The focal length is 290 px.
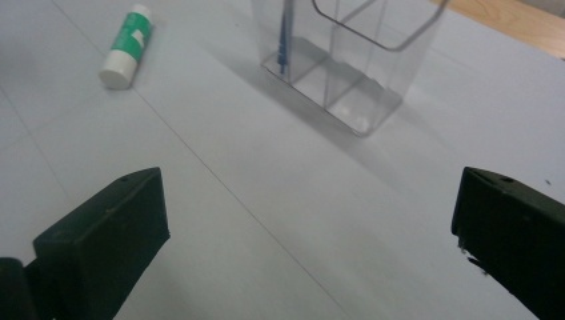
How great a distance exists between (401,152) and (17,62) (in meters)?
0.383

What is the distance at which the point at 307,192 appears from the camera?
8.38 inches

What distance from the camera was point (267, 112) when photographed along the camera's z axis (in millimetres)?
251

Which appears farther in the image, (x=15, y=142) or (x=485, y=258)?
(x=15, y=142)

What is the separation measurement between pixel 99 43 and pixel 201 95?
14.5cm

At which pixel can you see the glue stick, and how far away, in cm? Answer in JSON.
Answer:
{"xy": [127, 44], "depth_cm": 27.0}

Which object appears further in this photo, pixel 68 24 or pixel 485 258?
pixel 68 24

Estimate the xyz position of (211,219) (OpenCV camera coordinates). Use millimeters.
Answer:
(-50, 42, 206)

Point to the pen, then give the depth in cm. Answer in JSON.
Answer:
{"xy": [284, 36], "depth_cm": 21.9}

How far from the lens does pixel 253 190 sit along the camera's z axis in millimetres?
216

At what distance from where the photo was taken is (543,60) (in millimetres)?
266

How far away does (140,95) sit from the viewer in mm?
267

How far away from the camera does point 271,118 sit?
248 millimetres

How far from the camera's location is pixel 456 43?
0.927 ft

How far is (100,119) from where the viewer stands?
255 mm

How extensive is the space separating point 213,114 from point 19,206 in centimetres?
16.1

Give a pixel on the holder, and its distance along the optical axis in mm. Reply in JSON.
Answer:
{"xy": [363, 63], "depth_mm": 178}

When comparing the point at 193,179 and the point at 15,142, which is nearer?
the point at 193,179

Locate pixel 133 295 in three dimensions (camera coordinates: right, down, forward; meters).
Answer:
(-0.094, 0.086, 0.183)

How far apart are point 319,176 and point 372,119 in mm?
58
